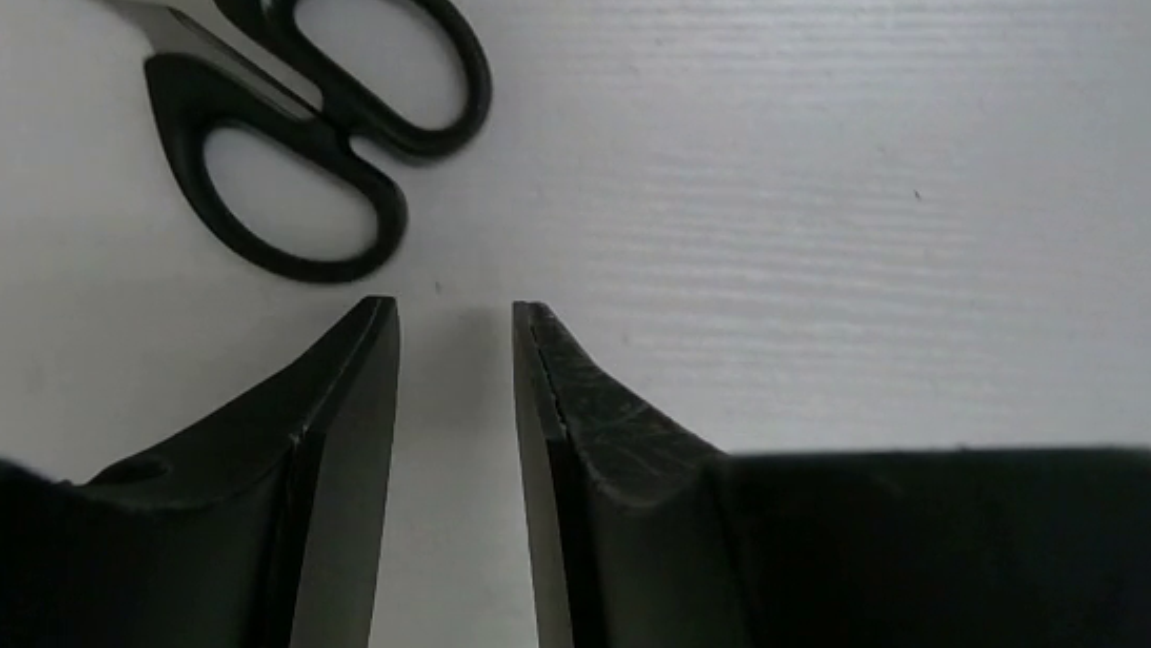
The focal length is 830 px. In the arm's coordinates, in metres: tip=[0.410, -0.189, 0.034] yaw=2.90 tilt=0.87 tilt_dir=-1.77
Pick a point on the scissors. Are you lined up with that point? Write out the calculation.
Scissors: pixel (205, 24)
Spot straight below the gripper: (459, 304)
Offset right in the picture ~ -0.048 m
Offset up in the picture ~ 0.056 m
Picture right, in the arm's axes = (cos(yaw), sin(yaw)) = (cos(2.90), sin(2.90)) = (-0.971, 0.239)
Picture up, in the arm's axes = (-sin(yaw), cos(yaw)) = (-0.239, -0.971)
Move = offset right * picture right + offset up * picture up = -0.048 * (-0.971, 0.239) + 0.056 * (-0.239, -0.971) = (0.033, -0.066) m
New position = tip + move = (0.410, -0.189) + (0.033, -0.066) = (0.443, -0.255) m
Distance to move = sqrt(0.033**2 + (-0.066)**2) = 0.074 m
Lined up (within 0.02 m)? 0.074 >= 0.02, so no
